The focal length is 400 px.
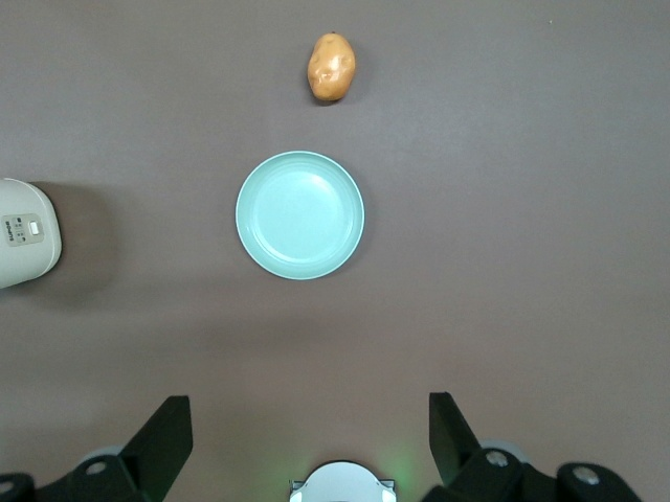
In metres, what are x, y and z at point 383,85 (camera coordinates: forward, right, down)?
(0.612, 0.067, -0.254)

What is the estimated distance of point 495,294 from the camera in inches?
25.95

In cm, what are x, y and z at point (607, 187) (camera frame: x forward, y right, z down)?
(63.0, 42.2, -10.1)

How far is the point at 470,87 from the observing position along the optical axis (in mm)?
610

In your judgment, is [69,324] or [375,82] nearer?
[375,82]

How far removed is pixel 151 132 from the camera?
2.059ft

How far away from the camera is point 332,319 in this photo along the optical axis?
67.0cm

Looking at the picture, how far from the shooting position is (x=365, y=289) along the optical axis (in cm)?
66.1

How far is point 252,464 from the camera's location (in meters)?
0.713

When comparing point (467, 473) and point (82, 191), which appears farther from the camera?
point (82, 191)

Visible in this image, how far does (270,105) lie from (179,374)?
474 millimetres

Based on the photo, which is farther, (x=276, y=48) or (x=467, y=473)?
(x=276, y=48)

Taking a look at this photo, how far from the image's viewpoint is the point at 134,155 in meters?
0.633

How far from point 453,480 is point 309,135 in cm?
58.8

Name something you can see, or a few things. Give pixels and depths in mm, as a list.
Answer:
- round pale green plate (299,215): 635 mm
- button (32,227): 579 mm

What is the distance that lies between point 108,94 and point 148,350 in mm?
419

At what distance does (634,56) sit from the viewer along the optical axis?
0.600 metres

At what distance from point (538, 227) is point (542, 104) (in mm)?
190
